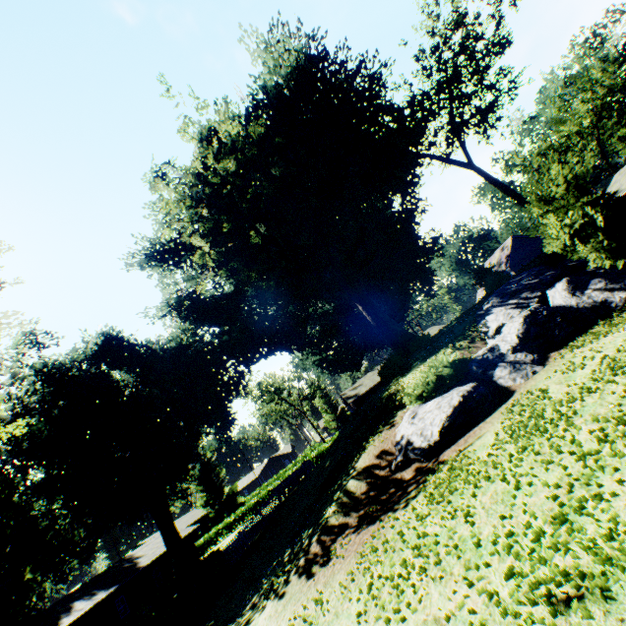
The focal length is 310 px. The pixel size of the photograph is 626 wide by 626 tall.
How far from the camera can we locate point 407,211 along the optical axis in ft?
110

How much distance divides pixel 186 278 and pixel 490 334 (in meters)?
24.3

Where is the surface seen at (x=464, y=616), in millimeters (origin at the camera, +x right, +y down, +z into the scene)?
(1878, 3780, 3932)

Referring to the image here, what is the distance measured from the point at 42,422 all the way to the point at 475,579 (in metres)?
36.7

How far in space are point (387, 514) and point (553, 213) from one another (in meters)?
10.5

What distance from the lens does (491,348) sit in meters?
12.9

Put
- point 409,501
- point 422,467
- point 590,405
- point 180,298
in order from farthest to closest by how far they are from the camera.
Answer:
point 180,298, point 422,467, point 409,501, point 590,405

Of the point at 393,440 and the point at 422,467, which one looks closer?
the point at 422,467

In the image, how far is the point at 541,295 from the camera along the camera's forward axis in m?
13.2

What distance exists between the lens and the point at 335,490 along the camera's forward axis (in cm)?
1283

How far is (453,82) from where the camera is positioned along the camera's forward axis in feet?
68.7

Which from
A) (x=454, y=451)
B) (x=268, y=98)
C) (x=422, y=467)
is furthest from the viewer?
(x=268, y=98)

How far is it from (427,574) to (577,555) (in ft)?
7.99

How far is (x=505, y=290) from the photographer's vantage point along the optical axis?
1481cm

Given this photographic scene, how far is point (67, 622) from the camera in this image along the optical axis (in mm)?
25152

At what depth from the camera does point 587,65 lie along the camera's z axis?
6508cm

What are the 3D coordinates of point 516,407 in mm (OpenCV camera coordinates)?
(5963, 2792, 9262)

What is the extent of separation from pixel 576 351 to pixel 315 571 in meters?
10.3

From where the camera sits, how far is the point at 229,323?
1156 inches

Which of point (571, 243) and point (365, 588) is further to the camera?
point (571, 243)

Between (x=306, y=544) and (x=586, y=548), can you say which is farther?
(x=306, y=544)

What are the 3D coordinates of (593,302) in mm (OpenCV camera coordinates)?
(10293, -377, 11591)

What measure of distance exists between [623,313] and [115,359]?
3671 centimetres
